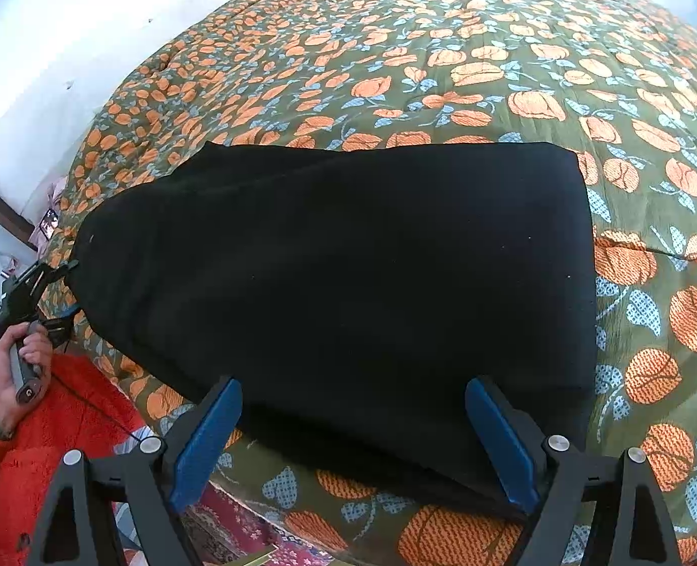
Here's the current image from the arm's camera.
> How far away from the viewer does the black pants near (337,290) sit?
About 14 cm from the camera.
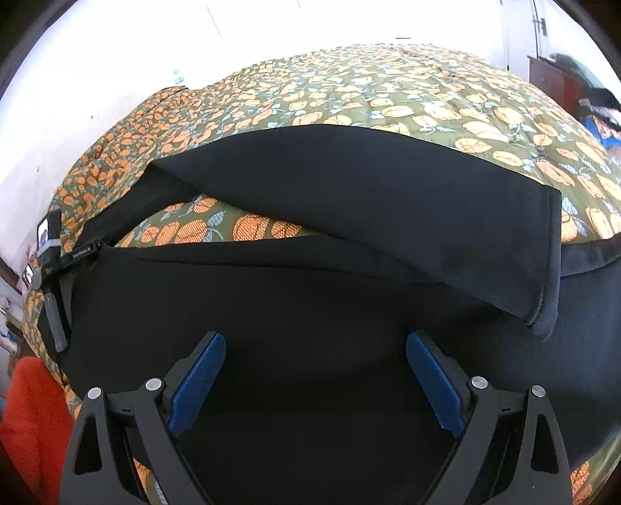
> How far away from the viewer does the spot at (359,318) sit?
About 12 cm from the camera.
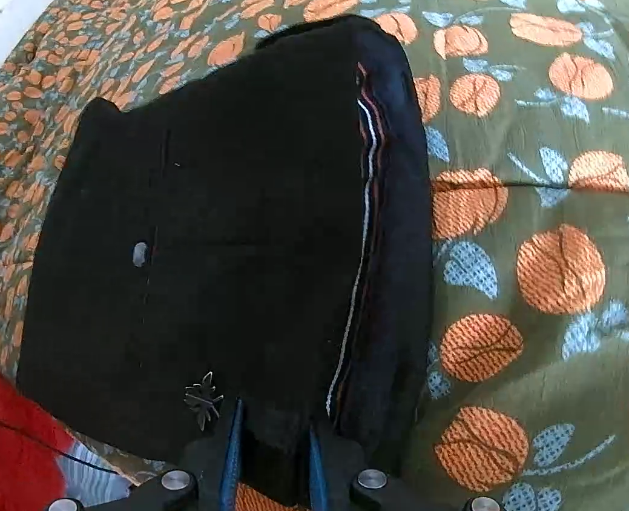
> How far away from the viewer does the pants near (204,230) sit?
About 17 cm from the camera.
